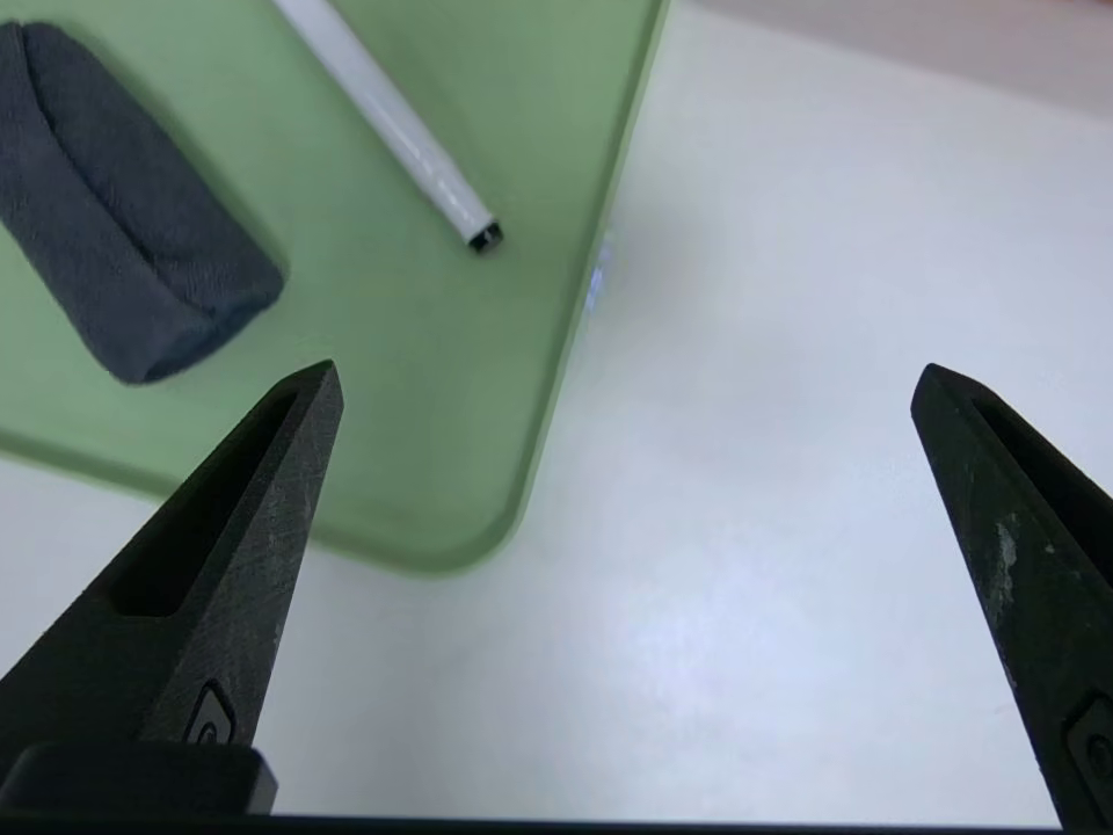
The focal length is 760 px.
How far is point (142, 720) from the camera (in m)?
0.06
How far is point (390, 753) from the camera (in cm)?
28.4
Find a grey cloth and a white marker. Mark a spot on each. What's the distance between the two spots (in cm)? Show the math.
Grey cloth: at (160, 276), depth ~ 23.1 cm
White marker: at (365, 91), depth ~ 25.5 cm
Difference across the image ~ 8.9 cm
Depth difference = 25.5 - 23.1 = 2.4 cm
Total distance = sqrt(difference across the image**2 + depth difference**2) = sqrt(8.9**2 + 2.4**2) = 9.2 cm
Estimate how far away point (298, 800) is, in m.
0.29
